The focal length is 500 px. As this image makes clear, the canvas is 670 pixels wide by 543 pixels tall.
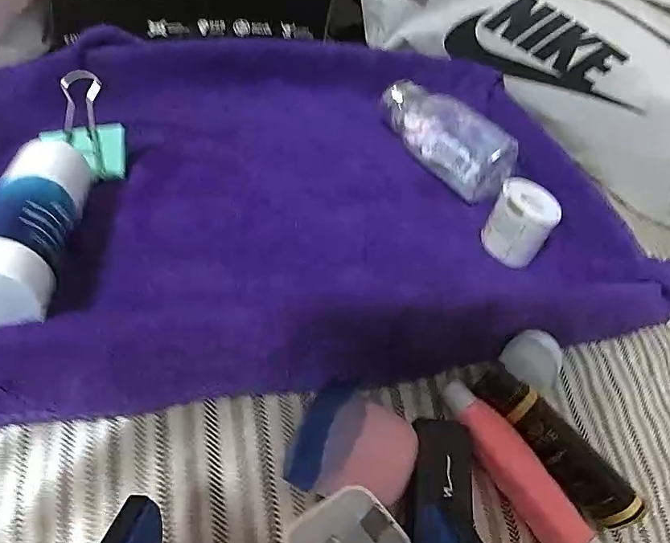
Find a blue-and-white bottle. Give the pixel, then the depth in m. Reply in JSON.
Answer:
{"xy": [18, 239], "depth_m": 0.139}

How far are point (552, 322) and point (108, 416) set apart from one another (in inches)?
6.37

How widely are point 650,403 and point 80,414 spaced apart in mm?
237

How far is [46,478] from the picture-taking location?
12.2cm

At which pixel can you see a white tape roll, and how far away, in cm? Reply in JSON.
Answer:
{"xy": [521, 223], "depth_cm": 20.8}

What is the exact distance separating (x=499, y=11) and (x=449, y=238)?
192mm

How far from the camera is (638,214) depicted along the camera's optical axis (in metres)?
0.315

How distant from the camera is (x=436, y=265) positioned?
21.2 centimetres

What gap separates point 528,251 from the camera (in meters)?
0.218

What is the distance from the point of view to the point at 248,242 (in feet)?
0.653

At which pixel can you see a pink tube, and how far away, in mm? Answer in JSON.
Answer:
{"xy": [525, 484], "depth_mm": 142}

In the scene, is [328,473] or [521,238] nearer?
[328,473]

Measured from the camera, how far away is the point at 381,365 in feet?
0.524

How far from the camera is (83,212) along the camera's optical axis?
19.5cm

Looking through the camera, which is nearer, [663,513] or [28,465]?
[28,465]

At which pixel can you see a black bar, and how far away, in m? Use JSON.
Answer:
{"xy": [441, 488], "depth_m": 0.136}

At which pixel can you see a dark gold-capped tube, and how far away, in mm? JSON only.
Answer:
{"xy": [565, 456], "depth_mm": 147}

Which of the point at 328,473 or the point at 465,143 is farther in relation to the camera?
the point at 465,143

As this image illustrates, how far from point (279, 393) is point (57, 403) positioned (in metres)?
0.072

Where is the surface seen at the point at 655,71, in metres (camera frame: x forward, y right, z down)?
(0.256, 0.209, -0.144)

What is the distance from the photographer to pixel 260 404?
0.155 meters

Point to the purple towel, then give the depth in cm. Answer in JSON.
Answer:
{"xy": [219, 271], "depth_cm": 18.5}

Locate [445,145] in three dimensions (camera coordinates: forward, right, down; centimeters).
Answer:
(24.5, 5.6, -6.6)
